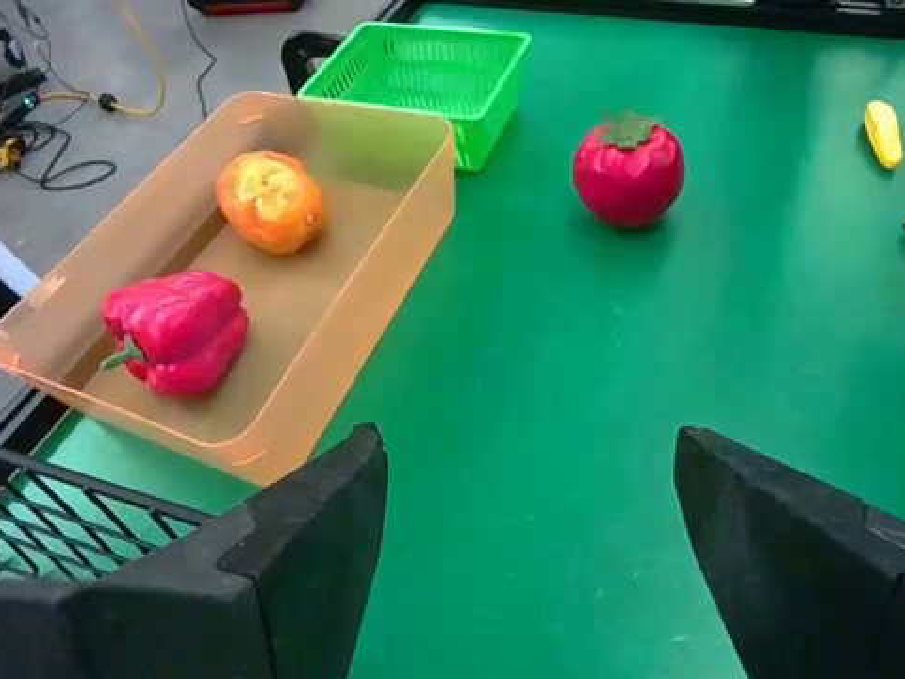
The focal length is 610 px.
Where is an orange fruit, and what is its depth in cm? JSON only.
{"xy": [272, 200], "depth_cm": 39.5}
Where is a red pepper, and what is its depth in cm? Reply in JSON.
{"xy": [172, 331], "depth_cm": 33.1}
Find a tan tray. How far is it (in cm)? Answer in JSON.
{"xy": [359, 310], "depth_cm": 34.0}
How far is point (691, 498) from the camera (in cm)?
9.9
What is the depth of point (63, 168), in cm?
209.3
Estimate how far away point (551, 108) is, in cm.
50.0
